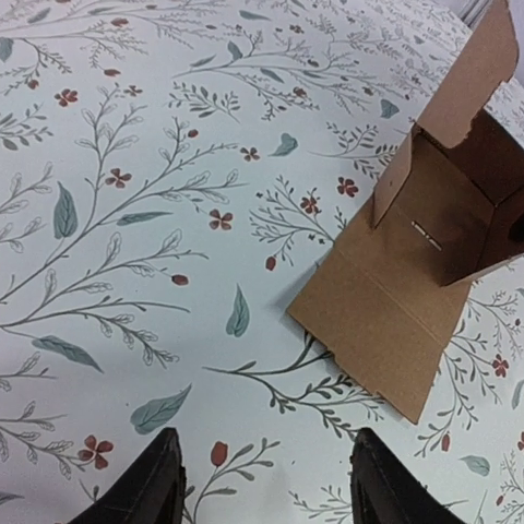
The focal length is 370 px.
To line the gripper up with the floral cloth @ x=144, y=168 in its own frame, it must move 48 millimetres up.
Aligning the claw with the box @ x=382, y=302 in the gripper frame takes 67 millimetres to the right and 26 millimetres down.
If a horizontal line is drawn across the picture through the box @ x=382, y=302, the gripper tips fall below it.
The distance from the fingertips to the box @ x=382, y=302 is 137 millimetres.
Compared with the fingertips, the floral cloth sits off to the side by 70 millimetres to the left.
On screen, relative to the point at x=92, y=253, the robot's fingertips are lower.
